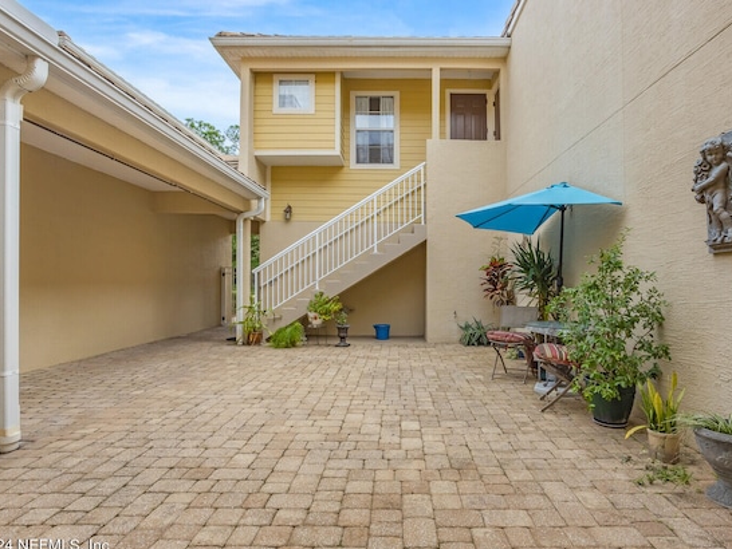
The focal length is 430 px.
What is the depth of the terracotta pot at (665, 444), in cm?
279.9
